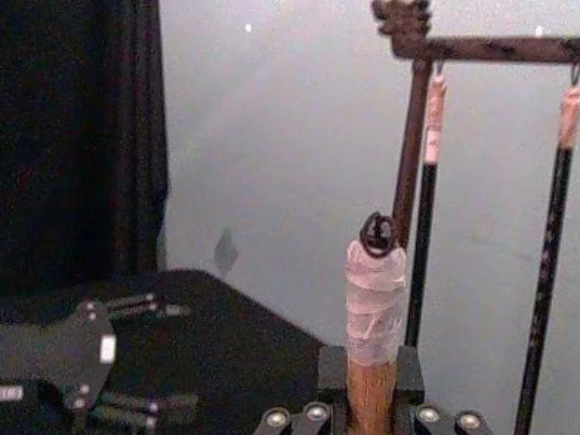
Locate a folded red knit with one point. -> not in frame
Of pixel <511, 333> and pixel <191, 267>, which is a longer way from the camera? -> pixel <191, 267>
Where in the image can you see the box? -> not in the image
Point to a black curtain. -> <6, 45>
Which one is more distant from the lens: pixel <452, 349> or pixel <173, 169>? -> pixel <173, 169>
